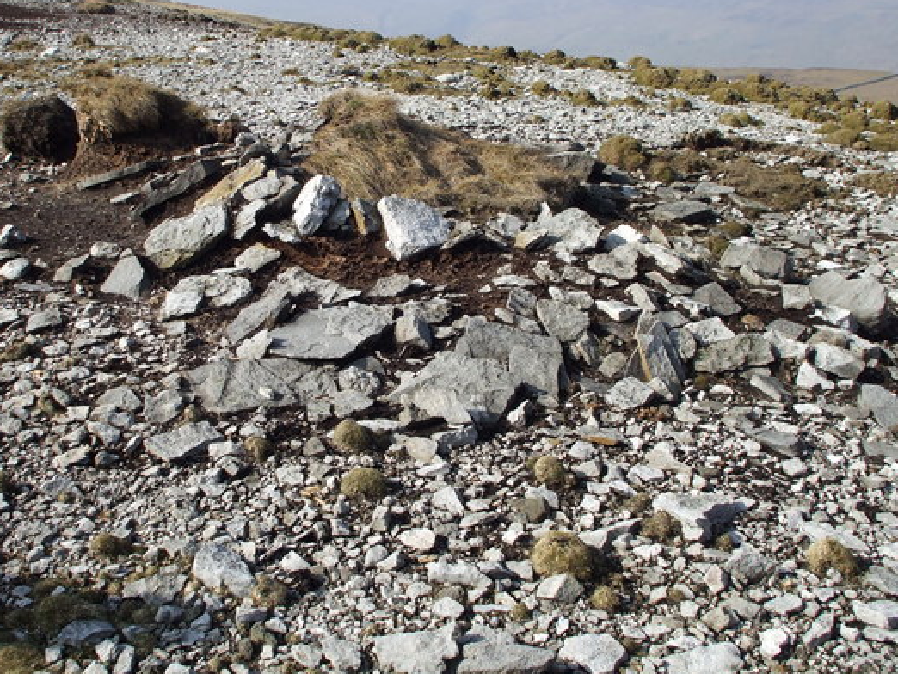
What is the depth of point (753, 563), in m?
5.40
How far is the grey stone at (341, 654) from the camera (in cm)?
473.4
